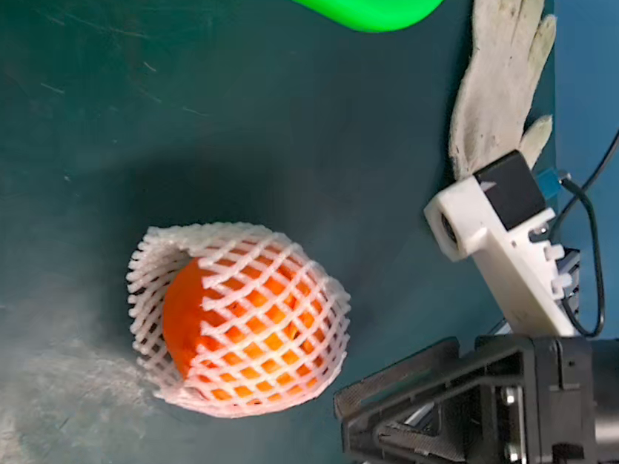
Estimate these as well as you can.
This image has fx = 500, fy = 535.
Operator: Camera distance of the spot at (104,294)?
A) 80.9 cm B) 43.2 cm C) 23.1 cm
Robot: C
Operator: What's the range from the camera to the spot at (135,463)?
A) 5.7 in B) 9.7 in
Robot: B
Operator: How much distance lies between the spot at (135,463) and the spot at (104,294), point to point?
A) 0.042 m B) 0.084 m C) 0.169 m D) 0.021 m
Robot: B
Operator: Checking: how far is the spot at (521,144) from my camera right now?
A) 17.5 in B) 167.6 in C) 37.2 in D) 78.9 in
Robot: A
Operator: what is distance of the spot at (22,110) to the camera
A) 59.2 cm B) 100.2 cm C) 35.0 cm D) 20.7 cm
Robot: D
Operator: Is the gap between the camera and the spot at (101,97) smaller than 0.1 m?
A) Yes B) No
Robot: B
